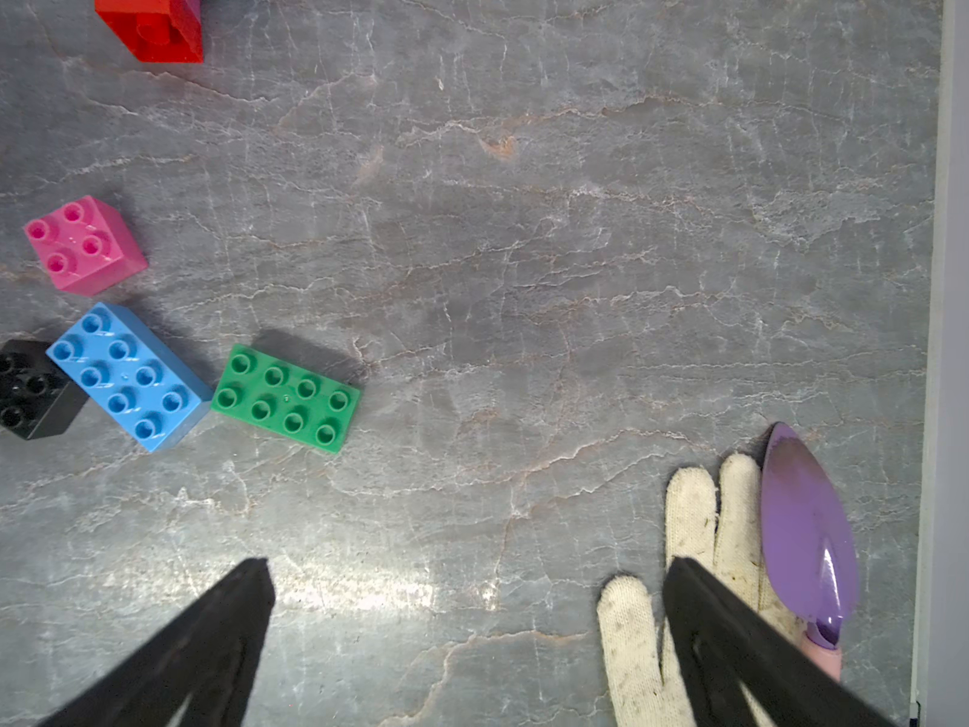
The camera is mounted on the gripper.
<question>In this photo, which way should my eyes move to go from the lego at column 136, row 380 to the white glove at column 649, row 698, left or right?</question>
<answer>right</answer>
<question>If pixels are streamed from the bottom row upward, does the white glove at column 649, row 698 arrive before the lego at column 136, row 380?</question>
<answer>yes</answer>
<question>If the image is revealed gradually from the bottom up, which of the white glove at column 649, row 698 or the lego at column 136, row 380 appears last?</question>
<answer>the lego</answer>
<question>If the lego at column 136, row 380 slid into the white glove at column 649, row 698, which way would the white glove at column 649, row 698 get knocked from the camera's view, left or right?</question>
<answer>right</answer>
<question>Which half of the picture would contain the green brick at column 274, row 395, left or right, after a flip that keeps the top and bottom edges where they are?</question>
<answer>right</answer>
